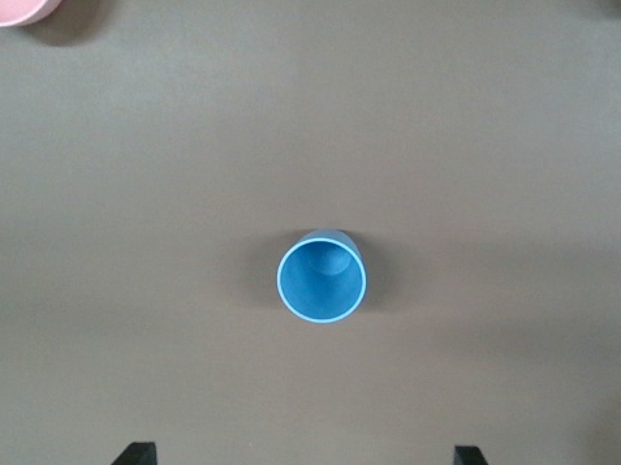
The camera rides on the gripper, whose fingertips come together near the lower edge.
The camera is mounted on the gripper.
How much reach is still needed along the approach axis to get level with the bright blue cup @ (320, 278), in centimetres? about 38.4 centimetres
